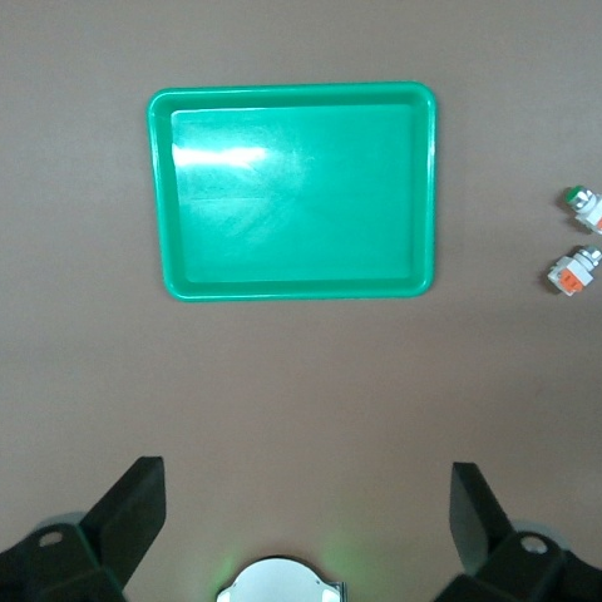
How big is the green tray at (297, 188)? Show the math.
Real size ≈ 33.7 cm
Edge pixels: (156, 195), (435, 188)
Apparent size = sqrt((435 - 156)^2 + (195 - 188)^2) = 279 px
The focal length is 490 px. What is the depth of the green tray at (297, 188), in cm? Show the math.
Distance from the camera = focal length * real size / apparent size = 490 * 33.7 / 279 = 59.2 cm
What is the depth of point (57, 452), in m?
0.69
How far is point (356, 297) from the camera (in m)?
0.61
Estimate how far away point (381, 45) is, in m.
0.57
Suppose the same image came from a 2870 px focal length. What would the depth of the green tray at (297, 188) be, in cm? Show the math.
Distance from the camera = focal length * real size / apparent size = 2870 * 33.7 / 279 = 346.7 cm
